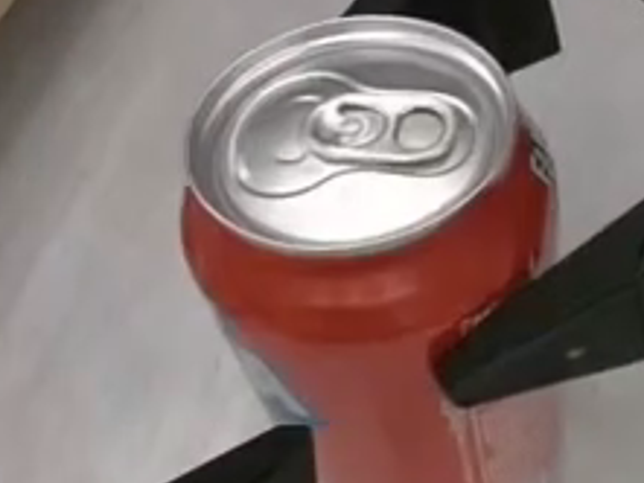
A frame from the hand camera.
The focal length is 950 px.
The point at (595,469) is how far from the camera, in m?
Roughly 0.240 m.
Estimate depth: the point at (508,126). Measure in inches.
5.6 in, roughly.
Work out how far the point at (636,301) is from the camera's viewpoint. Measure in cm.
13.7 cm from the camera.
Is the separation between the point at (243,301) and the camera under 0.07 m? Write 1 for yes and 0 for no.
0
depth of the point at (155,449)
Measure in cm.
26.9 cm.
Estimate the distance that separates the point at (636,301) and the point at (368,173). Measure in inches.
Close to 1.8 in.
